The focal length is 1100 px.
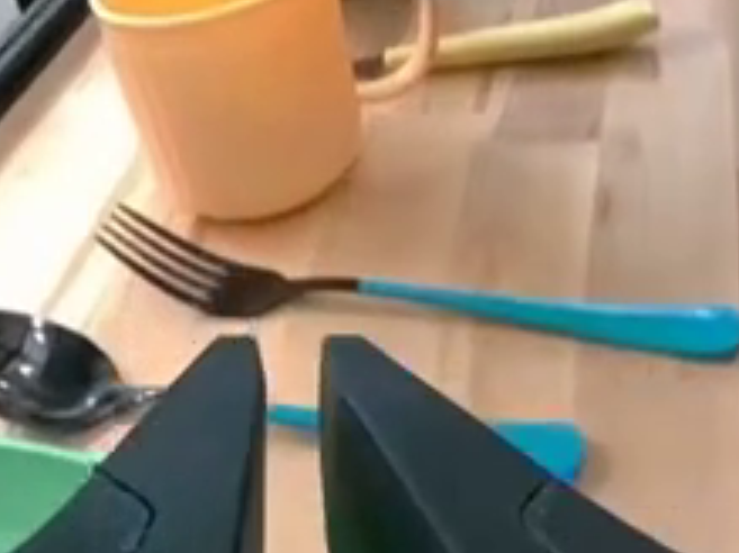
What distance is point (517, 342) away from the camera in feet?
1.070

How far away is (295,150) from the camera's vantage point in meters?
0.379

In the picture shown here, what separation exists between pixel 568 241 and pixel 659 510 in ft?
0.354

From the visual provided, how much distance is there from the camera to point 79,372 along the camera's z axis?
1.075ft

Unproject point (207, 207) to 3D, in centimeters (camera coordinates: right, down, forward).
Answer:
(-5.9, -2.5, 39.0)

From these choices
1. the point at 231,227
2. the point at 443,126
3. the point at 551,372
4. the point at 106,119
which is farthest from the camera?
the point at 106,119

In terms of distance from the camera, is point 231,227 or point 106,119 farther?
point 106,119

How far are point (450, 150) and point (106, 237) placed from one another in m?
0.132

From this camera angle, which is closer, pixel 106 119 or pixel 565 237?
pixel 565 237

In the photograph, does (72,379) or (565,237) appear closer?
(72,379)

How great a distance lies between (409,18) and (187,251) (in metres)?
0.179

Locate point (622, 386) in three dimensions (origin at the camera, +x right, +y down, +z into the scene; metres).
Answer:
(0.066, 0.029, 0.308)

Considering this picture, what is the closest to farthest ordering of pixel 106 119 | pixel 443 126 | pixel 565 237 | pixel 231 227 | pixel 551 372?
1. pixel 551 372
2. pixel 565 237
3. pixel 231 227
4. pixel 443 126
5. pixel 106 119

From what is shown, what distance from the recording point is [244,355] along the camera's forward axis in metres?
0.102

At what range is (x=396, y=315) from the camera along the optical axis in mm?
344

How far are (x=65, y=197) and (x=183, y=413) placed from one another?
365mm

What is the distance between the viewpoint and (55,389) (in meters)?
0.322

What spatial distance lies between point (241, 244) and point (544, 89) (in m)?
0.136

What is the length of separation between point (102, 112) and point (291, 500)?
0.825 feet

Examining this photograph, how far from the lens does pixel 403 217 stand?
0.383 metres

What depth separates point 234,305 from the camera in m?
0.355

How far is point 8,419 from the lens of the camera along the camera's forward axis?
12.76 inches

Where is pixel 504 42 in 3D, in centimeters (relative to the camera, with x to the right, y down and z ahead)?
(5.3, -9.5, 45.0)
